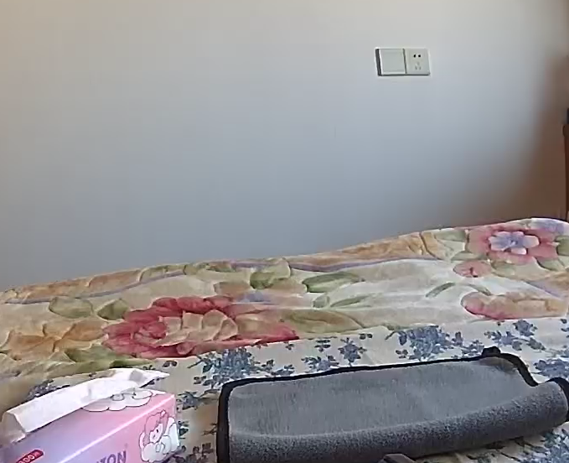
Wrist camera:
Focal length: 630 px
Query: Farther one, the point at (x=462, y=347) or the point at (x=373, y=286)?
Result: point at (x=373, y=286)
Query: Say which is more distant from the camera: the point at (x=351, y=278) or the point at (x=275, y=105).
Result: point at (x=275, y=105)
Query: What's the distance from my viewpoint to the point at (x=327, y=206) (mm)? Digits only.
Result: 1928
Query: What depth does the camera see the point at (x=499, y=325) at (mm)? Digits only.
Result: 734
Query: Camera distance of the point at (x=241, y=61) (mm)? Digits only.
Result: 1821
Query: Between the point at (x=462, y=347) and the point at (x=327, y=206), what's the distance (mm)? Digits only.
Result: 1255
